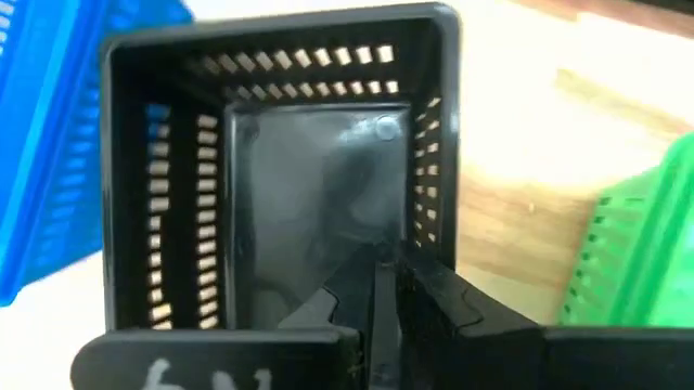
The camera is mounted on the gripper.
How far is the black basket at pixel (293, 173) from the tool's pointing line, up or down, in the wrist camera image? Up 7 mm
What's the approach distance from the fingertips to the black basket at pixel (293, 173)? 62 mm
Is the black basket at pixel (293, 173) to the gripper's left or to its right? Left
